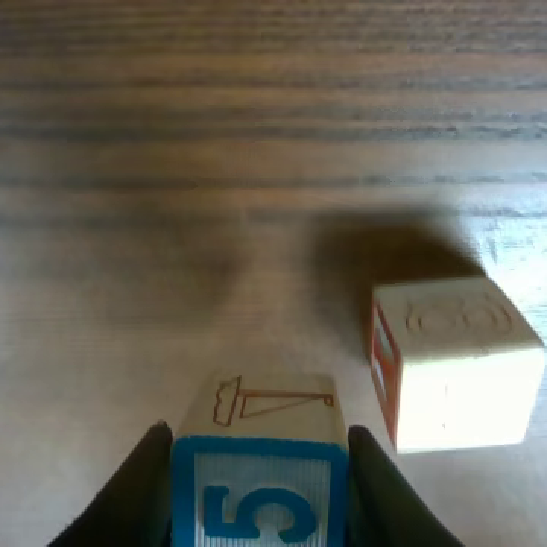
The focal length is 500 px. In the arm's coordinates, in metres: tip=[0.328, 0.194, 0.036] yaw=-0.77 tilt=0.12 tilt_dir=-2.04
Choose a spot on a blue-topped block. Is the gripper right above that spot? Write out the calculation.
Blue-topped block: at (259, 464)
Going straight down, the gripper lands at: (256, 452)
Offset right in the image ≈ 0.000 m
Offset up in the image ≈ 0.011 m (as if seen from straight overhead; perspective puts the point's pixel below the landing spot)
Image right, in the arm's axes = (cos(yaw), sin(yaw)) = (cos(-0.77), sin(-0.77)) = (0.718, -0.696)
Image up, in the arm's axes = (-sin(yaw), cos(yaw)) = (0.696, 0.718)
Move = offset right · image right + offset up · image up = 0.000 · (0.718, -0.696) + 0.011 · (0.696, 0.718) = (0.008, 0.008) m
New position = tip + move = (0.328, 0.194) + (0.008, 0.008) = (0.336, 0.202) m
Length of the move = √(0.008² + 0.008²) = 0.011 m
Lined up (within 0.02 m)? 0.011 < 0.02, so yes
